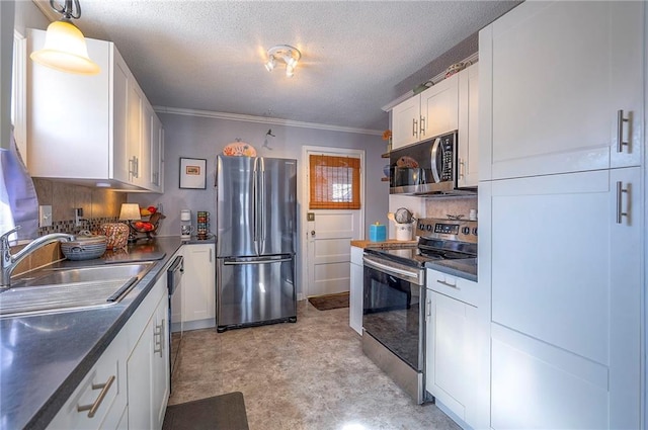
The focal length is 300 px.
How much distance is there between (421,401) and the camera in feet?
6.19

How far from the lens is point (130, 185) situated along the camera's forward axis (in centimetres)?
222

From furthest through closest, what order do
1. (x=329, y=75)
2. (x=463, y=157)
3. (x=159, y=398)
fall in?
(x=329, y=75), (x=463, y=157), (x=159, y=398)

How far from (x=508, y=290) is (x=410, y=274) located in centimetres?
63

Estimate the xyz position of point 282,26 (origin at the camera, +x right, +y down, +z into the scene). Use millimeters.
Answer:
(-262, -1204, 1896)

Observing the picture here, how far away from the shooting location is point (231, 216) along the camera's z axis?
9.95 feet

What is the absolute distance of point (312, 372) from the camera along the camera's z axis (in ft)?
7.43

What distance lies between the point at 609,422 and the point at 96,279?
232cm

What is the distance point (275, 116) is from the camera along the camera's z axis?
3.81m

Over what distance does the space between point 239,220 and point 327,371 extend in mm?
1654

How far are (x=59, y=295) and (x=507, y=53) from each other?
7.21 ft

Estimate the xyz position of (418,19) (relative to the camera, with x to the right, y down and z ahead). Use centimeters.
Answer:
(58, -120, 182)

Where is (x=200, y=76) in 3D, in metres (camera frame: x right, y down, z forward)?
(-1.08, -1.22, 2.60)

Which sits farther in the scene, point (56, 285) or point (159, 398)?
point (159, 398)

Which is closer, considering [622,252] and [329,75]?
[622,252]

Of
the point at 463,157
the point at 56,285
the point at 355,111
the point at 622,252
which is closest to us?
the point at 622,252

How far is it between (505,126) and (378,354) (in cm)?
183

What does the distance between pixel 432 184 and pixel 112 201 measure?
297cm

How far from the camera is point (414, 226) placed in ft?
9.30

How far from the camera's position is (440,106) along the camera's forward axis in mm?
2182

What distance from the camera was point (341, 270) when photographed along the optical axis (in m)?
4.34

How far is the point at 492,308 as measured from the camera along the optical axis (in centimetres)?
143

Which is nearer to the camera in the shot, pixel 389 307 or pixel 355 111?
pixel 389 307
